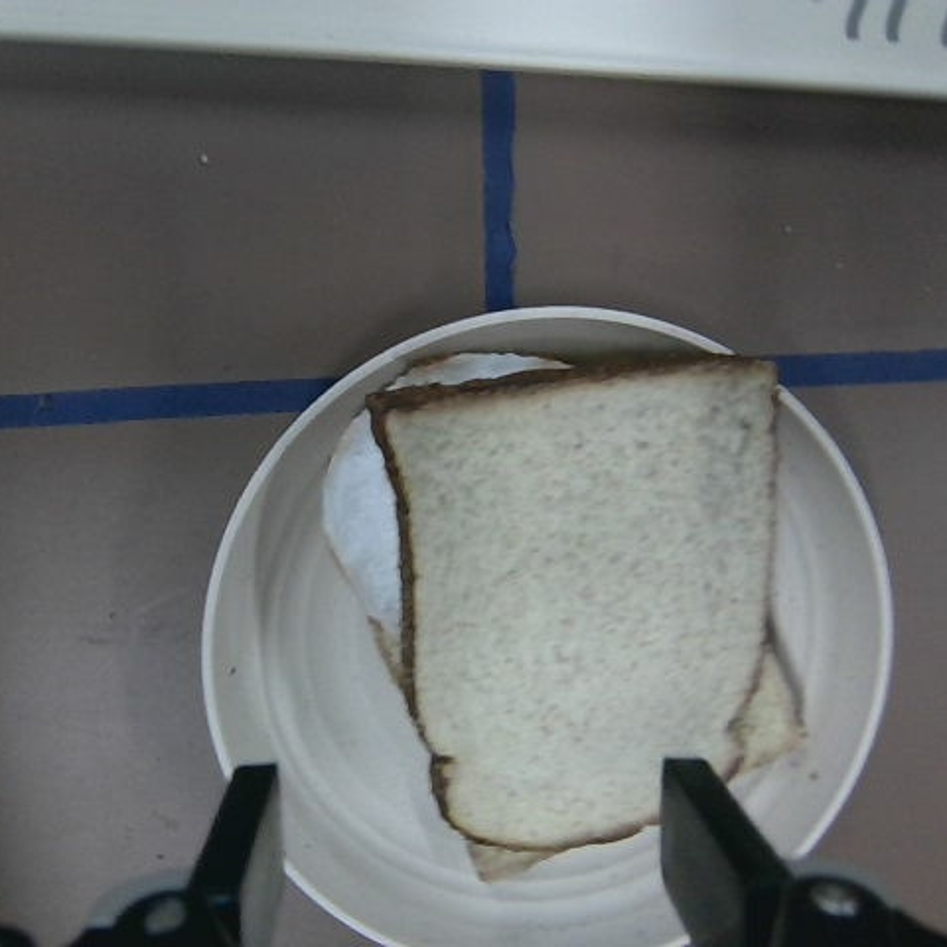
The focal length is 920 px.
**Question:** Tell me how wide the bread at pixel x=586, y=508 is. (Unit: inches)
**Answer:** Roughly 4.0in.

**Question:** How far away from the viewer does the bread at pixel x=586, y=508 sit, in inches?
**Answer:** Roughly 9.3in.

